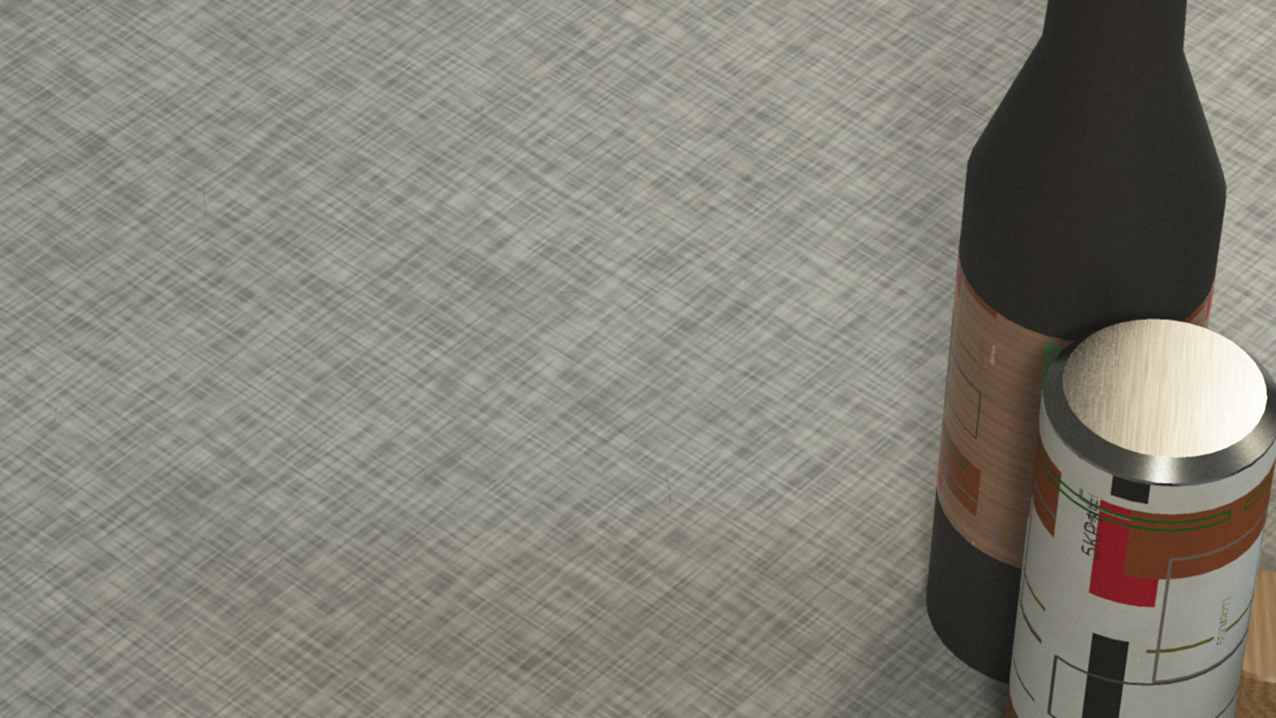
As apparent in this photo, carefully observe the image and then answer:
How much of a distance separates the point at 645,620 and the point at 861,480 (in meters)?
0.076

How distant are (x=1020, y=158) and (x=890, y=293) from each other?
7.97 inches

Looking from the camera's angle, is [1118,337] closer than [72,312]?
Yes

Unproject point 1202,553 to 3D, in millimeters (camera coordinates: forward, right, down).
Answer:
(1066, 125, 43)

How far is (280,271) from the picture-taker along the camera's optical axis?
1.289 meters

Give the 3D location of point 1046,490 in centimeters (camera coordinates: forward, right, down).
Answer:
(107.3, 9.1, 2.9)

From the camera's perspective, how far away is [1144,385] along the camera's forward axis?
3.497 feet

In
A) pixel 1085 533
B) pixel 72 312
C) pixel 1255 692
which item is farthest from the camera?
pixel 72 312

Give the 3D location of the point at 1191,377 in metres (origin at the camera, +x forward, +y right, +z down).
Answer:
(1.068, 0.122, 0.004)

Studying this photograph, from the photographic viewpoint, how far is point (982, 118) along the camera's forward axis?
1.344 meters

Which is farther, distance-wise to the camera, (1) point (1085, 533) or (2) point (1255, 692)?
(2) point (1255, 692)

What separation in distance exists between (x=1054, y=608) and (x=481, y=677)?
0.531ft

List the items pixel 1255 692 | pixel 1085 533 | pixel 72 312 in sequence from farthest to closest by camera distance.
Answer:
pixel 72 312, pixel 1255 692, pixel 1085 533

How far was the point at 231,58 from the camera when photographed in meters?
1.355

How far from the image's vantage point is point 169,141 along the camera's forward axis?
4.356 feet

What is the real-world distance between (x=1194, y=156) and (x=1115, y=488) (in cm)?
8.5

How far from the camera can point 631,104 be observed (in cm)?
134.5

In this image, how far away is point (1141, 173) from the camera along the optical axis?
1081 mm

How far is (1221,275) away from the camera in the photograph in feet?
4.259

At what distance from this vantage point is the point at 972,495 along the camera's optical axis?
3.781ft

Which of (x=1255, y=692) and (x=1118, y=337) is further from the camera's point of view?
(x=1255, y=692)

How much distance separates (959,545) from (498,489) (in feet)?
0.425

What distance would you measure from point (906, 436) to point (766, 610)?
7.4cm
